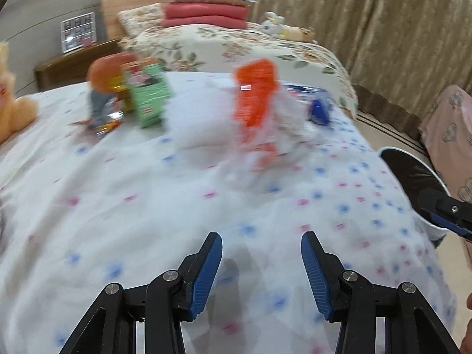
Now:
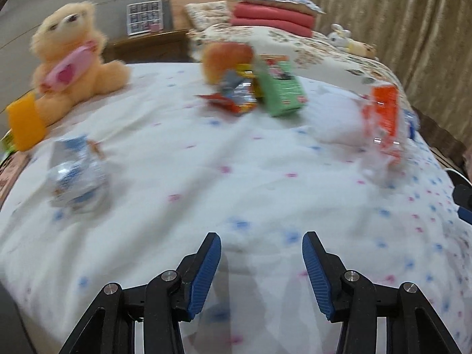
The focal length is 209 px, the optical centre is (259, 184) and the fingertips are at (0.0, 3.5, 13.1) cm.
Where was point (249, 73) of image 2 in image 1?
[121, 86]
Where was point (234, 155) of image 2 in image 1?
[85, 183]
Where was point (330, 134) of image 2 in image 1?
[186, 139]
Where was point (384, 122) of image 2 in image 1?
[241, 111]
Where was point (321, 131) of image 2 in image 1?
[179, 136]
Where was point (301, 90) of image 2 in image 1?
[170, 92]
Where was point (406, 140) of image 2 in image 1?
[302, 124]
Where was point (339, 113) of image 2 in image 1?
[199, 111]
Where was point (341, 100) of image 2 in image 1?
[207, 95]
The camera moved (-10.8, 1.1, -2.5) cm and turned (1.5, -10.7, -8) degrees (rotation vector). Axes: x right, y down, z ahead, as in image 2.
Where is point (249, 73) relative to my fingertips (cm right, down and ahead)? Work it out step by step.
Same point in image 1: (121, 86)
Lens distortion: too large to triangulate
Depth ~ 26.6 cm
Right of the camera ~ -1.4 cm
Down from the camera ~ -15.8 cm
Offset = (right, down, depth) - fingertips = (-1.4, -15.8, 26.6) - (0.0, 3.5, 13.1) = (-1.4, -19.3, 13.5) cm
Between the fingers? no
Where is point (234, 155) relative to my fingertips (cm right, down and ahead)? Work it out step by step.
Same point in image 1: (85, 183)
Lens distortion: too large to triangulate
Depth ~ 19.6 cm
Right of the camera = (x - centre x) * depth / focal length = (234 - 259) * 19.6 / 209 = -2.3 cm
Down from the camera = (y - centre y) * depth / focal length = (155 - 184) * 19.6 / 209 = -2.7 cm
Offset = (right, down, depth) - fingertips = (-2.3, -2.7, 19.6) - (0.0, 3.5, 13.1) = (-2.3, -6.2, 6.5) cm
Between the fingers? no
